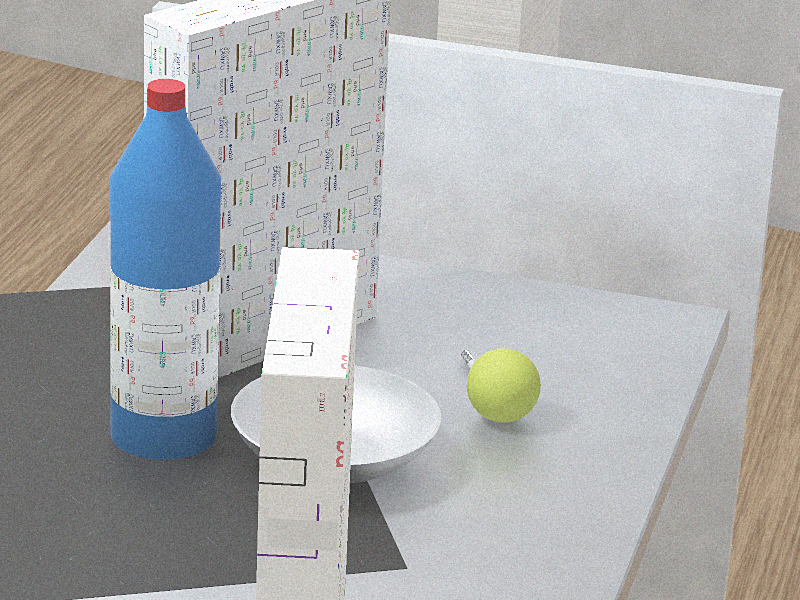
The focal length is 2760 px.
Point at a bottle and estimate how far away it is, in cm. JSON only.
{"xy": [164, 284], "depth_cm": 218.8}
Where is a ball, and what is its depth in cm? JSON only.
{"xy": [503, 385], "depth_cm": 230.4}
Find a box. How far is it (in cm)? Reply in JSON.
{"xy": [281, 139], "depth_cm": 233.9}
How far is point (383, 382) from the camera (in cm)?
232.1
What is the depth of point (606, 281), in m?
2.722
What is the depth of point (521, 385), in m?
2.307
